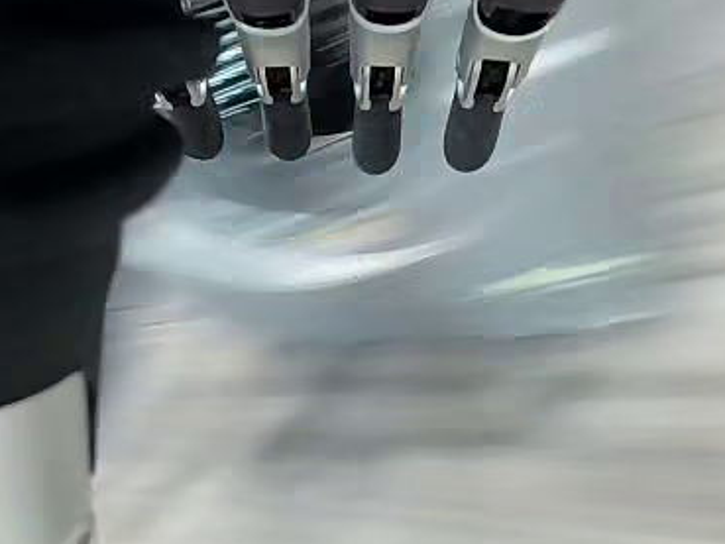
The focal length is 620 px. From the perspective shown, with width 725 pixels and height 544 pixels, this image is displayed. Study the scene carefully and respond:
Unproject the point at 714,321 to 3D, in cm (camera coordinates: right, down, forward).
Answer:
(32.7, 4.6, 59.8)

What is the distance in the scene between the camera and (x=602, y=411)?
1.950ft

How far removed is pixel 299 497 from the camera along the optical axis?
2.209 feet

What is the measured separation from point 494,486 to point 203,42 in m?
0.595

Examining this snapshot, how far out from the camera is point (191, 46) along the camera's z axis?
64 mm

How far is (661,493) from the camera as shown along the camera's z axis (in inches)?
21.37

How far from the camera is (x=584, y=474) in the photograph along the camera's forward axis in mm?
572

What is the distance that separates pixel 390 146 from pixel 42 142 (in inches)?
4.96

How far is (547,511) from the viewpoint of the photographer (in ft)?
1.864

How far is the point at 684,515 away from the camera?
0.528 metres

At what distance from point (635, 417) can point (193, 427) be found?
510mm

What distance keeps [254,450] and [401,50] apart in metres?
0.664

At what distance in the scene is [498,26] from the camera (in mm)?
121

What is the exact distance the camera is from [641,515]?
0.540 metres

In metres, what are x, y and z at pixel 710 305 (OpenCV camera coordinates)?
(0.329, 0.032, 0.607)

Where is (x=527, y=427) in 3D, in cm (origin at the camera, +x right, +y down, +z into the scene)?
(16.2, 15.3, 61.4)
